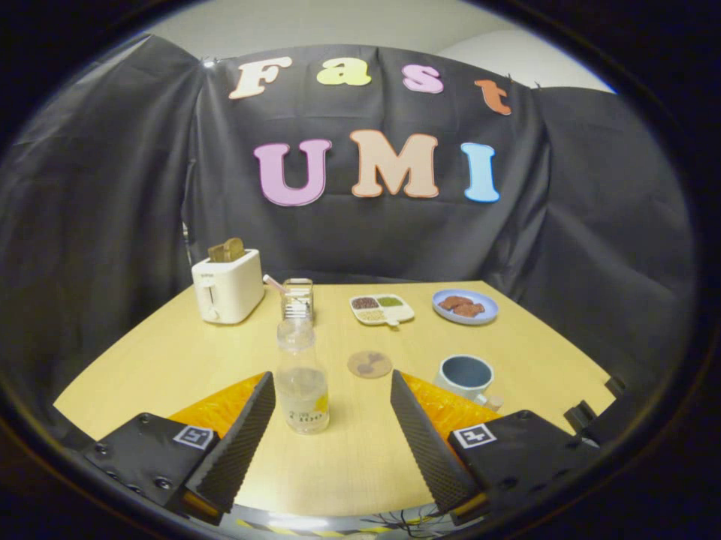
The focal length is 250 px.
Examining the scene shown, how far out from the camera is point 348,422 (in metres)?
0.275

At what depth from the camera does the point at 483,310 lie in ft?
1.939

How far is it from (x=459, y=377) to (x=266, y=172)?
91.3cm

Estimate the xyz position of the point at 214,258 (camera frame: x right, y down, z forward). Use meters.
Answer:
(-0.338, -0.035, 0.501)

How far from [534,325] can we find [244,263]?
759mm

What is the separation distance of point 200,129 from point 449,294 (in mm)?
1163

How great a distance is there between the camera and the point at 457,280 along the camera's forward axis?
932 mm

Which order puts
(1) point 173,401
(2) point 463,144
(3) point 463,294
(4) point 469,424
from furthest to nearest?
(2) point 463,144 → (3) point 463,294 → (1) point 173,401 → (4) point 469,424

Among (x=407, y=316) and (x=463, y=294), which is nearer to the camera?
(x=407, y=316)

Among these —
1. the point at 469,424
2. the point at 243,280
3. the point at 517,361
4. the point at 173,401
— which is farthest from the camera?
the point at 243,280

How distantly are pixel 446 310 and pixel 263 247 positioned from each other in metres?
0.688

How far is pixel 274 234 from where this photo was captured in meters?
0.870

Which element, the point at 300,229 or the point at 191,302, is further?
the point at 300,229

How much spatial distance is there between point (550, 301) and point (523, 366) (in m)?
0.681

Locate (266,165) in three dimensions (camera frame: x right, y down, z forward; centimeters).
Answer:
(-33.7, -45.2, 78.9)

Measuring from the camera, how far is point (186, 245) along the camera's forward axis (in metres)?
0.797

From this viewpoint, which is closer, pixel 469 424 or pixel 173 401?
pixel 469 424

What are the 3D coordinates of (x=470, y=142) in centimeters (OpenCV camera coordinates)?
(45.5, -59.5, 79.3)

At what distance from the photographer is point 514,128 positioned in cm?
76.0

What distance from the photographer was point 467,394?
231 mm

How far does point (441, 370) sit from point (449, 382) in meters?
0.026

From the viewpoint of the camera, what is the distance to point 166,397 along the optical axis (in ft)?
0.815

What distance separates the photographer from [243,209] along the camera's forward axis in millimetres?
828
